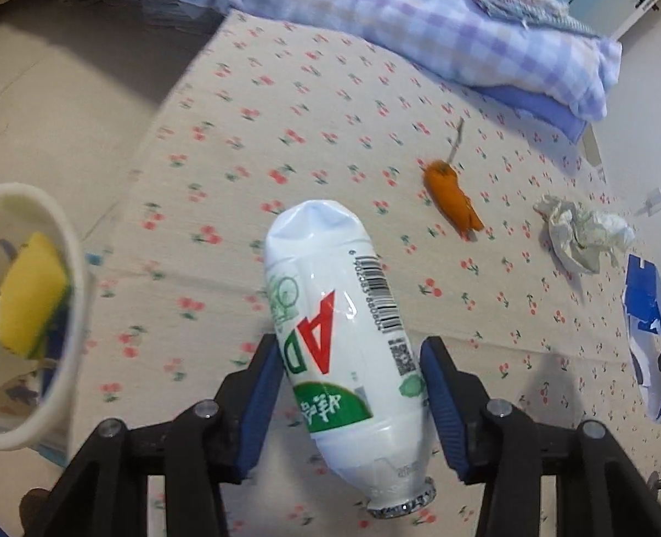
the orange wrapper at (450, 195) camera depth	0.247 m
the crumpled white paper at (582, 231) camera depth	0.265 m
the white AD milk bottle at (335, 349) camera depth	0.102 m
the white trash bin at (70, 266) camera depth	0.164 m
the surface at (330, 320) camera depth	0.105 m
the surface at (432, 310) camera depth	0.220 m
